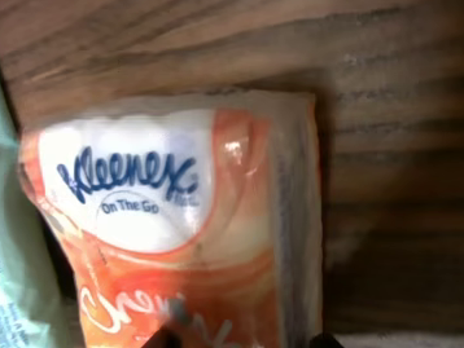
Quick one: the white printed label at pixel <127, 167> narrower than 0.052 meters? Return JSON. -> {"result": true}
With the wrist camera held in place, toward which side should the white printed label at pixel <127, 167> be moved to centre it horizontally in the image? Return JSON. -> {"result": "right"}
